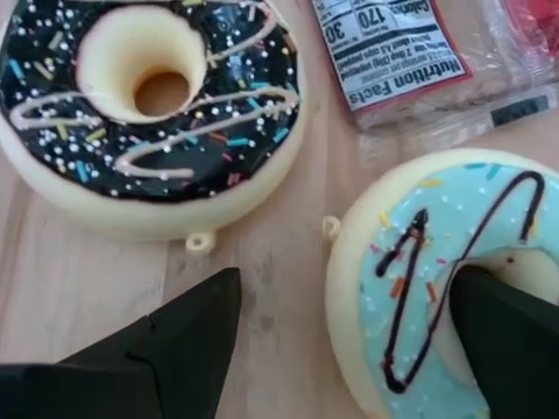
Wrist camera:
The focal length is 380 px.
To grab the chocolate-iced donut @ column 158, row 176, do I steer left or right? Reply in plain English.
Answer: With the gripper as reference, the chocolate-iced donut @ column 158, row 176 sits to the left.
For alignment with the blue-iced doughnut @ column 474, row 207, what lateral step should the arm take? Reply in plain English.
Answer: For the fingers to line up with the blue-iced doughnut @ column 474, row 207, the hand should shift 3.3 centimetres to the right.
